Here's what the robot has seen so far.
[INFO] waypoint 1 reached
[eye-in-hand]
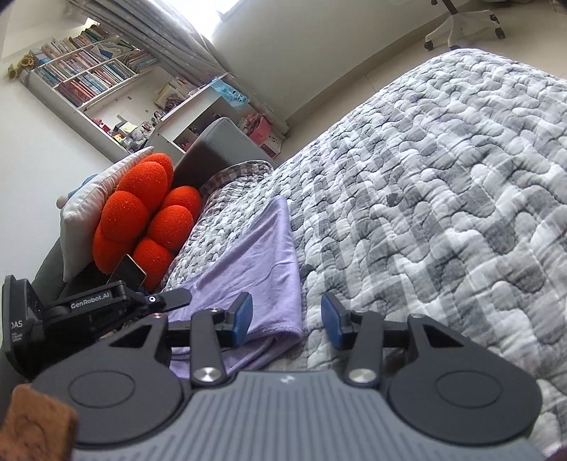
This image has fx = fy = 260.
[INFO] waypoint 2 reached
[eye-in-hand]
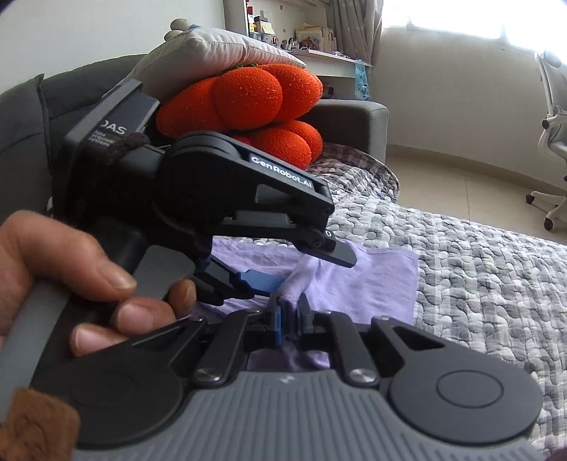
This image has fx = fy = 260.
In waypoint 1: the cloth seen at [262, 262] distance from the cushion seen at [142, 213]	46.8 cm
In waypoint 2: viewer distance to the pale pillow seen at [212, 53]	36.9 cm
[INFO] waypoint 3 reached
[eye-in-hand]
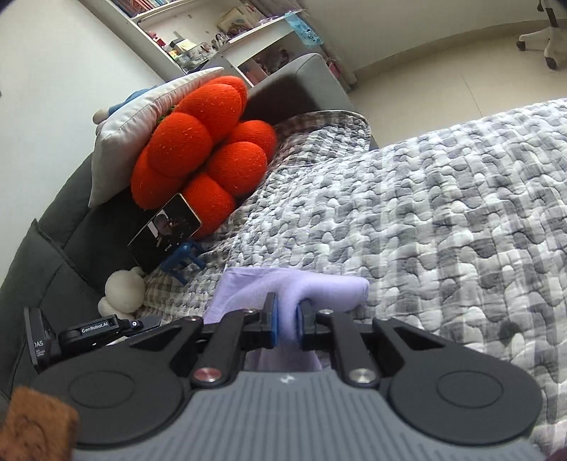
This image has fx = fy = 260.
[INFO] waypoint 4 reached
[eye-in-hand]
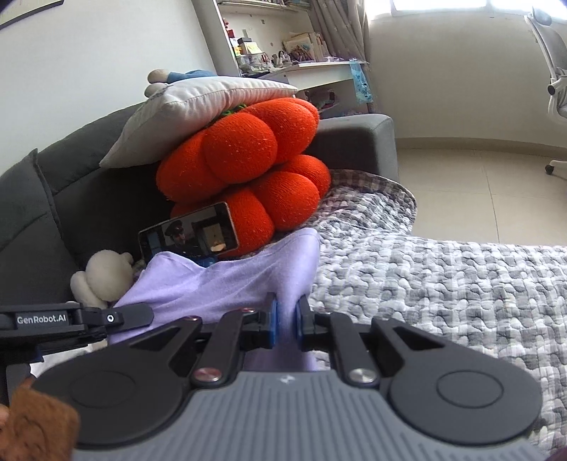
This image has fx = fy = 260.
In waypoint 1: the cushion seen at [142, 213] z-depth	56.7 cm
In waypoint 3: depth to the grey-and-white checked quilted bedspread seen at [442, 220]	19.8 cm
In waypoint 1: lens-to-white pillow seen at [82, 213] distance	50.2 cm
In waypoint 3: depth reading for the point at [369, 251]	23.4 cm
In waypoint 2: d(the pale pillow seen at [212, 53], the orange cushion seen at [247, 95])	11.2 cm
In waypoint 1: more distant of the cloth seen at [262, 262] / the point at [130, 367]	the cloth seen at [262, 262]
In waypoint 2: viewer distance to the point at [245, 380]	5.5 cm
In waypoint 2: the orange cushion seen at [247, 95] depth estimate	38.8 cm
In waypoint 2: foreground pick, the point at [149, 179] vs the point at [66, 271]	the point at [66, 271]
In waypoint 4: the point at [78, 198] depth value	52.9 cm
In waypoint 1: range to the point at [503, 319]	7.9 cm
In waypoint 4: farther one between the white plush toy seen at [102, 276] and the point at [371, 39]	the point at [371, 39]
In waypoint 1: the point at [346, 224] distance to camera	19.8 cm
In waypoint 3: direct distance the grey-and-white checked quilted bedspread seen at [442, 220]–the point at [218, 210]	38.3 cm
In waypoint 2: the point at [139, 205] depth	10.6 cm
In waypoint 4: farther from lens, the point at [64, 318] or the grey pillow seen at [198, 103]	the grey pillow seen at [198, 103]
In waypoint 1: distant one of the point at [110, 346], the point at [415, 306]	the point at [415, 306]
